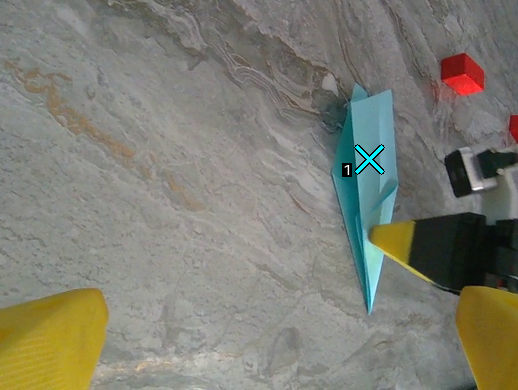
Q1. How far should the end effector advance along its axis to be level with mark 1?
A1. Around 0.219 meters forward.

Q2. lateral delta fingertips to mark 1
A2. From here, 0.080 meters to the right.

